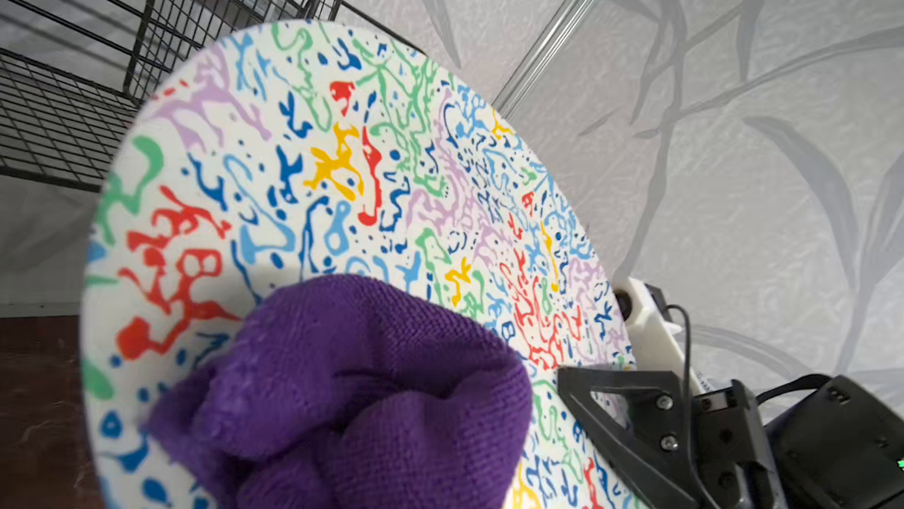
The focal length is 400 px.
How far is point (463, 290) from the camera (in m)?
0.164
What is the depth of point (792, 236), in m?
0.568
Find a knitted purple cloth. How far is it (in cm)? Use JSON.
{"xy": [350, 429], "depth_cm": 7.6}
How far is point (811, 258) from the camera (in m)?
0.558
